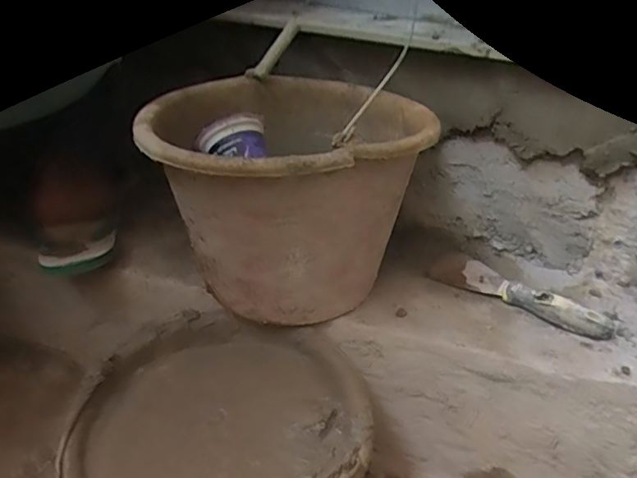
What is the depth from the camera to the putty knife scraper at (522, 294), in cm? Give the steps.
Edge pixels: (435, 262), (615, 330)
True span across the line of sight ≈ 21.4 cm
Apparent span = √((615 − 435)² + (330 − 262)²) = 192 px
Focal length ≈ 510 px
Distance from the camera = focal length × true span / apparent span = 510 × 21.4 / 192 = 56.8 cm
